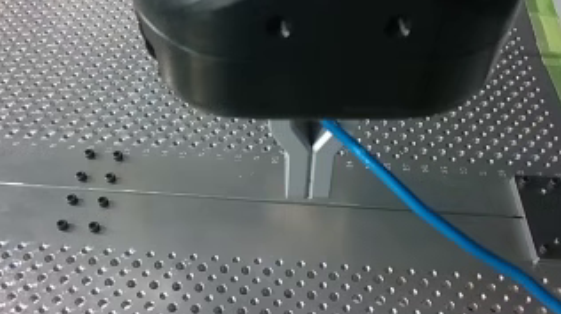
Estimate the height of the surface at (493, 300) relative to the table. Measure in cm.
0.0
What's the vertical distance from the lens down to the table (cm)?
43.9
